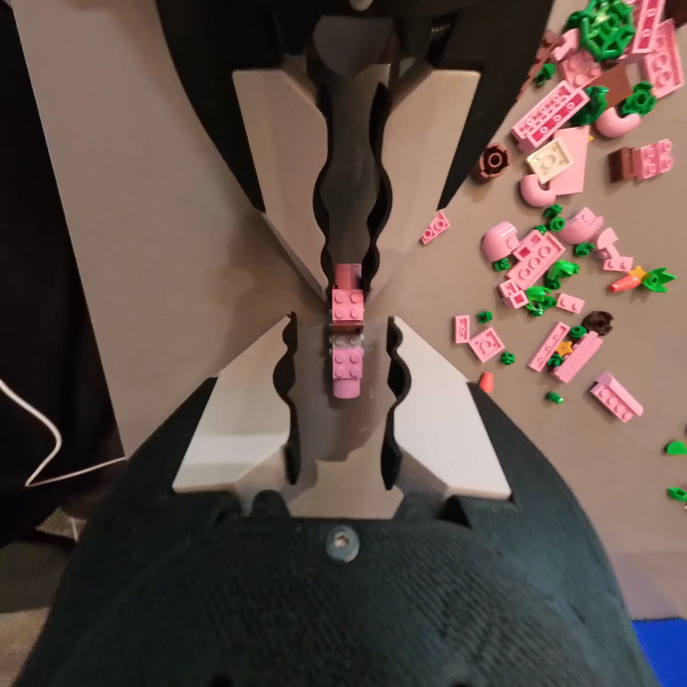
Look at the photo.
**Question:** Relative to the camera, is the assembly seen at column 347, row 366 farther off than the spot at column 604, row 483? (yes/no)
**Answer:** no

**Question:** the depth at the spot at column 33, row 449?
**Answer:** approx. 16.7 centimeters

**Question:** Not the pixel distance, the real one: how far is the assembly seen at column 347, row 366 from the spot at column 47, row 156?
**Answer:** approx. 19.3 centimeters

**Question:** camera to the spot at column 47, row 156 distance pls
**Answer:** approx. 15.1 centimeters

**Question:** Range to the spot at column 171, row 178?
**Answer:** approx. 15.1 centimeters

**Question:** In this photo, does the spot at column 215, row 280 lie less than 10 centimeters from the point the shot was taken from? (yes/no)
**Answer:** no

